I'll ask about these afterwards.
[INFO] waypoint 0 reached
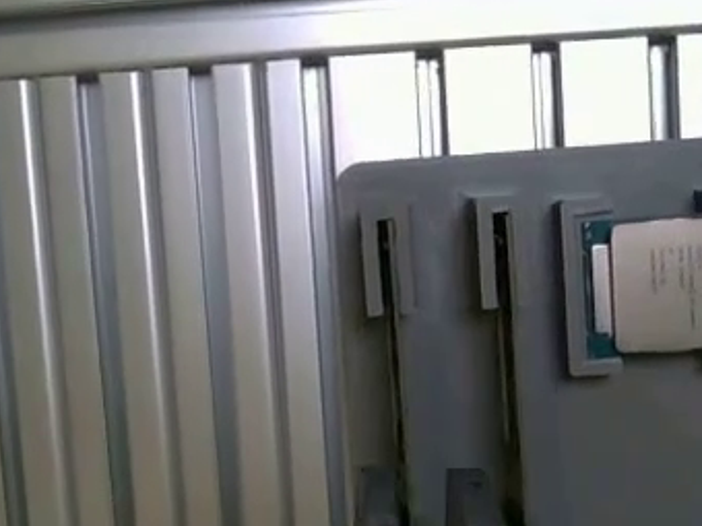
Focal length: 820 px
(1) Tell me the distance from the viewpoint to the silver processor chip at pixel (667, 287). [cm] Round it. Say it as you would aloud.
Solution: twenty-six centimetres
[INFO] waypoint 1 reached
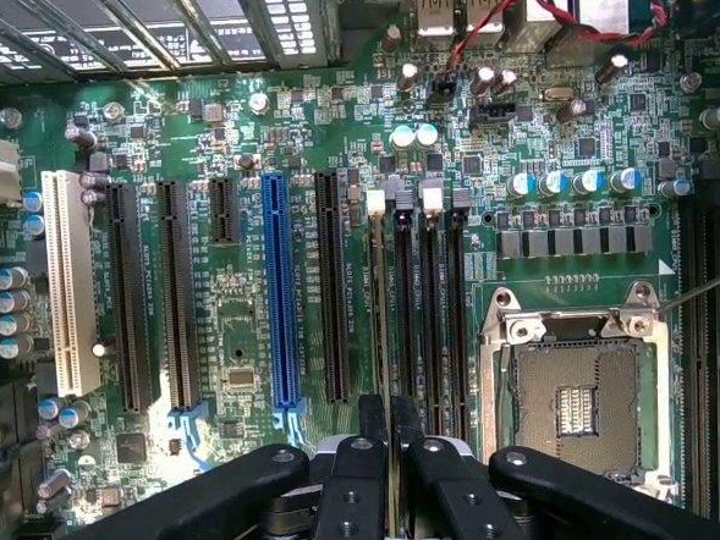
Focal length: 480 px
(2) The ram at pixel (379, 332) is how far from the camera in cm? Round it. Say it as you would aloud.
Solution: nineteen centimetres
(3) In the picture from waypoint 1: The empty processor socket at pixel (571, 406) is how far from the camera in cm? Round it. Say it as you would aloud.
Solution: twenty centimetres
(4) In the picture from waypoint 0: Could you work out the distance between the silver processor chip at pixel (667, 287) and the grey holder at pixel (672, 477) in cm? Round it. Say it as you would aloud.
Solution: seven centimetres
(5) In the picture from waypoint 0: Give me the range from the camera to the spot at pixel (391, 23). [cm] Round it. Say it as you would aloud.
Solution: twenty-eight centimetres
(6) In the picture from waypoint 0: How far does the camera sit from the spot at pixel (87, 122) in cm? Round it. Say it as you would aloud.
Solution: twenty-nine centimetres
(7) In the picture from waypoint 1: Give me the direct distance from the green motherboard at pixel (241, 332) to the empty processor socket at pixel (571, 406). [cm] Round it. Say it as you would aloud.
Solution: fourteen centimetres
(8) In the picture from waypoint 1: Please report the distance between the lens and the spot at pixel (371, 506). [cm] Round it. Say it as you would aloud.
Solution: eight centimetres
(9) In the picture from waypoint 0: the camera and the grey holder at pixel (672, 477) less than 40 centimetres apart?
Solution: yes
